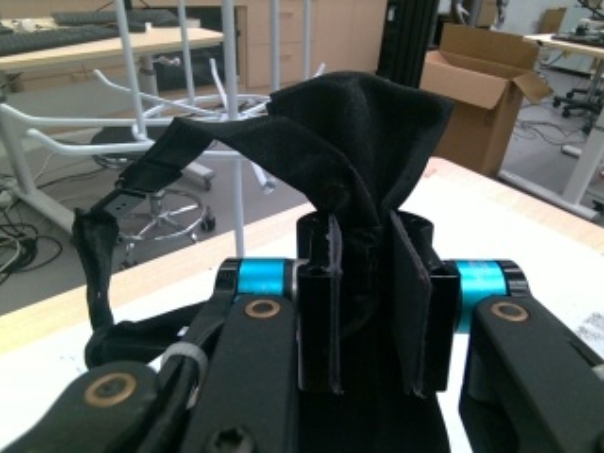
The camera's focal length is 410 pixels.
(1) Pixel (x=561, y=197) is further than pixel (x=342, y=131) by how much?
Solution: 187.4 cm
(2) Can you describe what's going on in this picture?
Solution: A robot gripper with black jaws and bright blue cylindrical parts is holding a piece of black fabric with a strap above a table, with a white metal rack and a cardboard box behind it.
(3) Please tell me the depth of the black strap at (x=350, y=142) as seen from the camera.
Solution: 8.8 cm
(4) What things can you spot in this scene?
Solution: I can see a black gripper with blue parts, black fabric with a strap, a white metal rack, an open cardboard box, tables, a wheeled stool base and some cables.
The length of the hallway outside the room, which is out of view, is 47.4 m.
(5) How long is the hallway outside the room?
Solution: The hallway outside the room is 47.4 m long.
